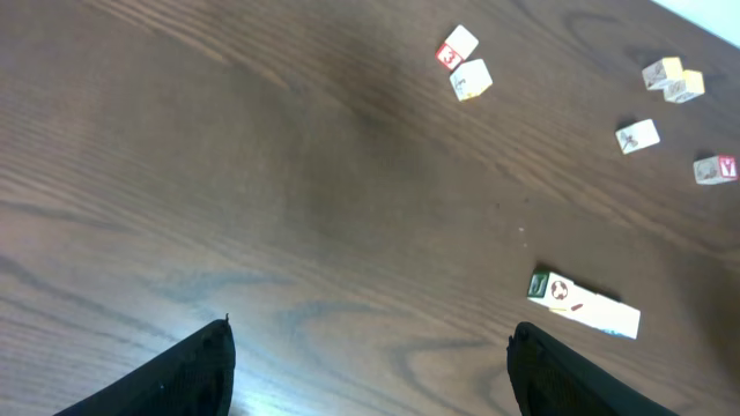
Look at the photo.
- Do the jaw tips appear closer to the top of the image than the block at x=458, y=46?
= no
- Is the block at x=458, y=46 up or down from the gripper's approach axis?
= up
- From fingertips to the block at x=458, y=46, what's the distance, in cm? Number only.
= 38.4
